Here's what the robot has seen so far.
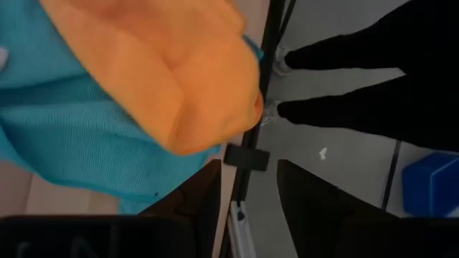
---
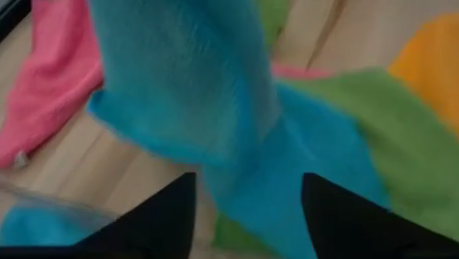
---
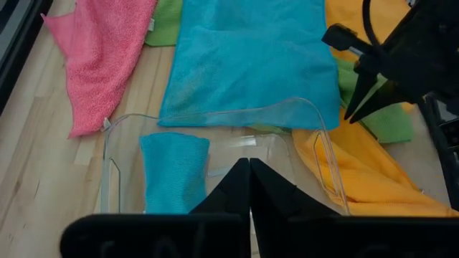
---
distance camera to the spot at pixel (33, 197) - 32.3 centimeters
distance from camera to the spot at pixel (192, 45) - 41.1 centimeters
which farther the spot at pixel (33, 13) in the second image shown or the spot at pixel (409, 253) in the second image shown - The spot at pixel (33, 13) in the second image shown
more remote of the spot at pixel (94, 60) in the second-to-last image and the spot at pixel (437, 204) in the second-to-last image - The spot at pixel (94, 60) in the second-to-last image
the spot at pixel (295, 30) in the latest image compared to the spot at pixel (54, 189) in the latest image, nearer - The spot at pixel (54, 189) in the latest image
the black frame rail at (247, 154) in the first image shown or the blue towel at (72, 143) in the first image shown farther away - The black frame rail
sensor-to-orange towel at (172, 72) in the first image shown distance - 20.0 centimeters
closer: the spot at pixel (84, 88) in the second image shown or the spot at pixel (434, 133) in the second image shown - The spot at pixel (434, 133) in the second image shown
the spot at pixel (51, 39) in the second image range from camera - 37.8 centimeters
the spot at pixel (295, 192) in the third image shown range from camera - 7.1 centimeters
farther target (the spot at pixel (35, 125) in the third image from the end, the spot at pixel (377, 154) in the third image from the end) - The spot at pixel (377, 154) in the third image from the end
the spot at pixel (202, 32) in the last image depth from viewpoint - 41.5 centimeters
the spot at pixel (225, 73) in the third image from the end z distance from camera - 21.4 centimeters
